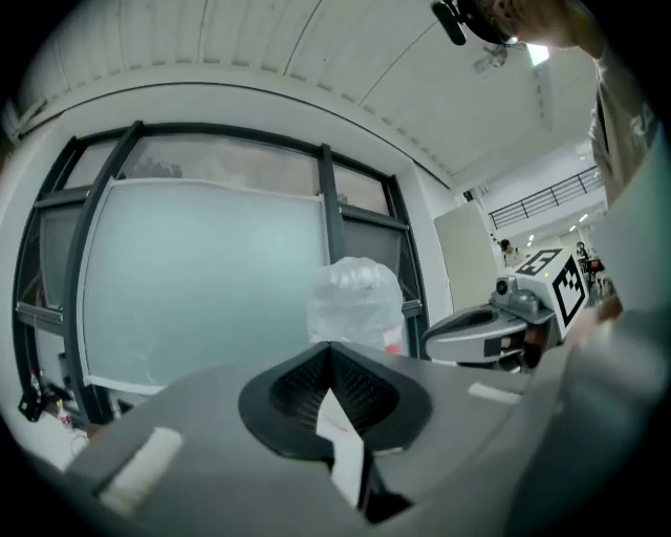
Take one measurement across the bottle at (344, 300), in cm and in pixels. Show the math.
Physical size ≈ 23.1 cm
Opposite edges: (308, 296), (400, 308)
Size in the image = √((400 − 308)² + (308 − 296)²) = 93 px
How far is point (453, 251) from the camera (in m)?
1.144
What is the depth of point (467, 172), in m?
1.802
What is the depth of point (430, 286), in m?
1.331
